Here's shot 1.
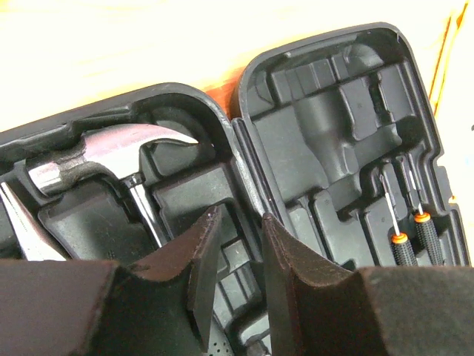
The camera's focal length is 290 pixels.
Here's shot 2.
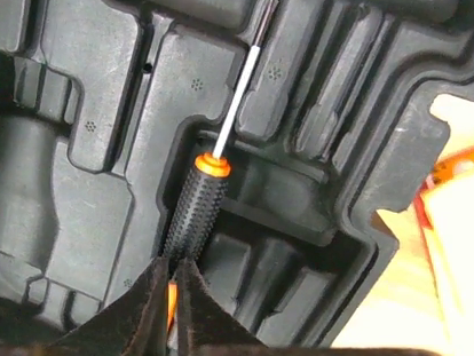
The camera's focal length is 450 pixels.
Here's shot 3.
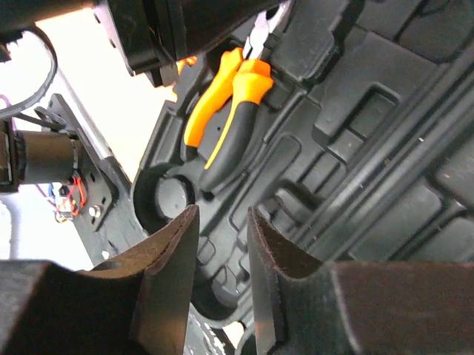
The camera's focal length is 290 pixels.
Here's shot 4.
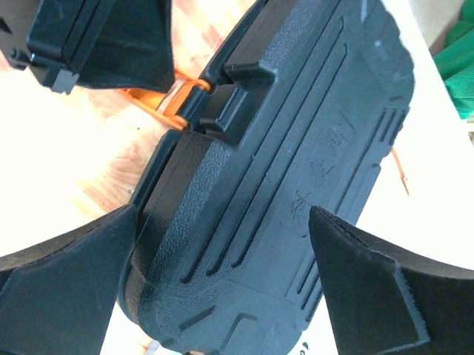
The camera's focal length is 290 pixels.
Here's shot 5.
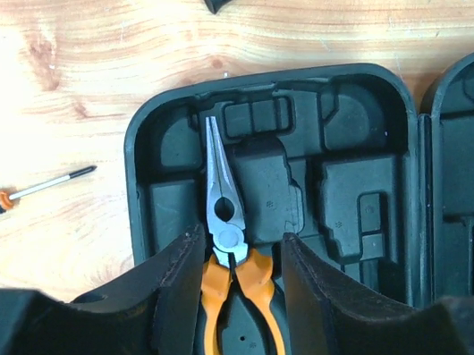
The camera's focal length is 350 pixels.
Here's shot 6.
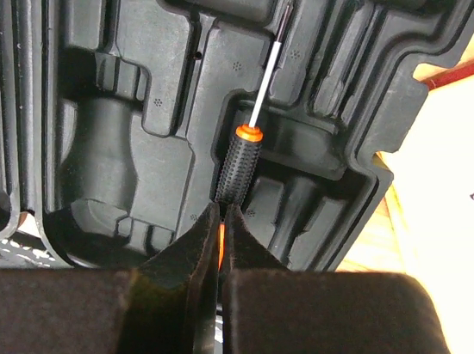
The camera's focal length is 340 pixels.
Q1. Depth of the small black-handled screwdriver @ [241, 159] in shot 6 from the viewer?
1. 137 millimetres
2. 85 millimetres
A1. 1

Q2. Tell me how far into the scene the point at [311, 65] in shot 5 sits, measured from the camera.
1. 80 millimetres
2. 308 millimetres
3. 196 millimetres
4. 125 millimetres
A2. 3

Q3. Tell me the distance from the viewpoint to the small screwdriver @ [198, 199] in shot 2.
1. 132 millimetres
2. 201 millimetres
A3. 1

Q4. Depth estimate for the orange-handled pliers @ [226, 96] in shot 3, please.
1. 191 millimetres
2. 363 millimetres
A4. 1

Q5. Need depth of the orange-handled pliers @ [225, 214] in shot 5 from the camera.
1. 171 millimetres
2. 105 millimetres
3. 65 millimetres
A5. 1

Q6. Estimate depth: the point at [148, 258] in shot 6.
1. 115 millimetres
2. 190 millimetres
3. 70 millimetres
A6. 2

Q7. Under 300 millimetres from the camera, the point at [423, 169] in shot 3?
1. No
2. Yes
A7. 2

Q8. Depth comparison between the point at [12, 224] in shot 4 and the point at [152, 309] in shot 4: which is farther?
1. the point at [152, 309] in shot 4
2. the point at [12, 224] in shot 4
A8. 2

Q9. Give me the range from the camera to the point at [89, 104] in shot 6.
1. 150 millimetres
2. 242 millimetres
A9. 1

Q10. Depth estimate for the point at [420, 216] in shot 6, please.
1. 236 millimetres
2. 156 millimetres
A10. 2

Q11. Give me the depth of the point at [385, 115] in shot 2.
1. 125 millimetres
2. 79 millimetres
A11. 1

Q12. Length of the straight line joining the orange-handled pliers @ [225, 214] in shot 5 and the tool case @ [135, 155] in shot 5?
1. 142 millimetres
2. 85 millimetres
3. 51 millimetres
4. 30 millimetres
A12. 3

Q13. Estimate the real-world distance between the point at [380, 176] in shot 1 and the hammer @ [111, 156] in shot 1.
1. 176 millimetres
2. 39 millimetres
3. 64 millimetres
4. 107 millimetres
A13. 1

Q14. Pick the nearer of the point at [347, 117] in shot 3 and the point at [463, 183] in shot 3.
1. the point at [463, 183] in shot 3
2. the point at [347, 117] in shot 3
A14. 1

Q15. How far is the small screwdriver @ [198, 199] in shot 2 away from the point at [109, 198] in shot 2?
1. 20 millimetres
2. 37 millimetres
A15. 2

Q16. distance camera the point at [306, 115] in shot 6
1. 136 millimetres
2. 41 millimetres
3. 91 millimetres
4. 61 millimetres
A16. 1

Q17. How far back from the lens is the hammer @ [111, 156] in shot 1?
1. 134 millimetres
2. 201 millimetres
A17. 1

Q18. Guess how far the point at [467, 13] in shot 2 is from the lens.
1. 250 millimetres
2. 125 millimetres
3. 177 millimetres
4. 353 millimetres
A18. 2

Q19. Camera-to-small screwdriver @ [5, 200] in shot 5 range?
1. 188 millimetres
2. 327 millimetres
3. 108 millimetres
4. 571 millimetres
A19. 1

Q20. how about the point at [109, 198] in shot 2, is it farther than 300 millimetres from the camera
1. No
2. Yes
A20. 1

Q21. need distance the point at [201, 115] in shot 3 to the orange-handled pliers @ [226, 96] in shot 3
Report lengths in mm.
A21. 22 millimetres

